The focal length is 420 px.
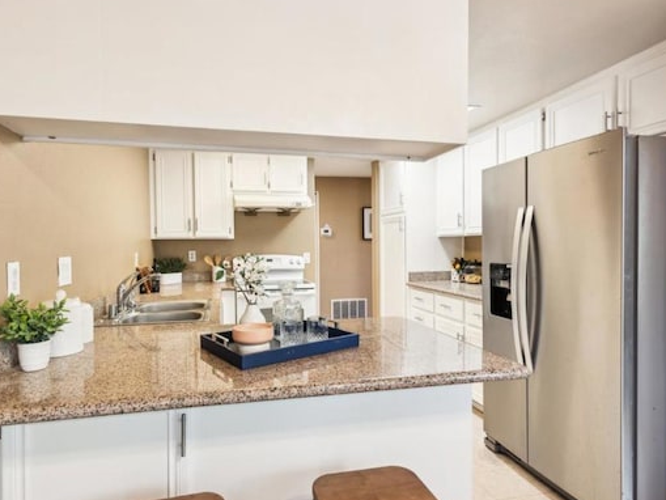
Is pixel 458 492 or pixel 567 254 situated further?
pixel 567 254

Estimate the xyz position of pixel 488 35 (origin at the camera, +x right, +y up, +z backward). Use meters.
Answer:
(0.77, 1.07, -2.15)

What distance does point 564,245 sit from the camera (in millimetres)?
2142

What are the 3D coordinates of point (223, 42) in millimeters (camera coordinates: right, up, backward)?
(-343, 645, -1285)

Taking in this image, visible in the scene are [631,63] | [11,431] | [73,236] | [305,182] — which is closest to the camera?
[11,431]

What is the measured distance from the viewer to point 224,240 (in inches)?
161

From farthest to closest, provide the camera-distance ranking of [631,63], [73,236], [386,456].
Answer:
1. [631,63]
2. [73,236]
3. [386,456]

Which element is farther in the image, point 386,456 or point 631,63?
point 631,63

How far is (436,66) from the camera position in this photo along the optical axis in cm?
148

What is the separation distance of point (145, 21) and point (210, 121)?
0.34m

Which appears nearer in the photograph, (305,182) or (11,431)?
(11,431)

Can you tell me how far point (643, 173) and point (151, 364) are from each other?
207cm

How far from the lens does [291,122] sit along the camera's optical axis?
53.6 inches

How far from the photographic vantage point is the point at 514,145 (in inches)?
127

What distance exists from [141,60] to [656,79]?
95.3 inches

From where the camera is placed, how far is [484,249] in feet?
8.90

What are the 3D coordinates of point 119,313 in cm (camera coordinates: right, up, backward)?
(-117, -35, -225)

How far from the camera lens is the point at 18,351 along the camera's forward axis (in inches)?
47.7

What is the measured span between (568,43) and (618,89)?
44 centimetres

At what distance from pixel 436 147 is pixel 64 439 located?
5.04ft

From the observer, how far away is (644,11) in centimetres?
194

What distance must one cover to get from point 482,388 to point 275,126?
8.85ft

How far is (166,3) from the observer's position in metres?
1.23
